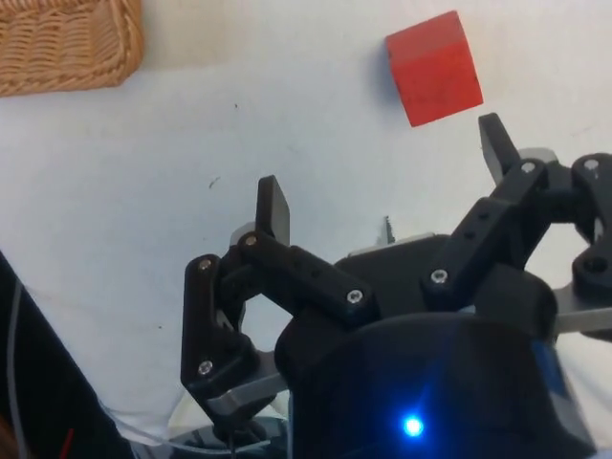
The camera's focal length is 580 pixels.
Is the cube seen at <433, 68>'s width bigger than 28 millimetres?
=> Yes
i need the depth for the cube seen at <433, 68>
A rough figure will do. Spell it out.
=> Three hundred seventy-one millimetres
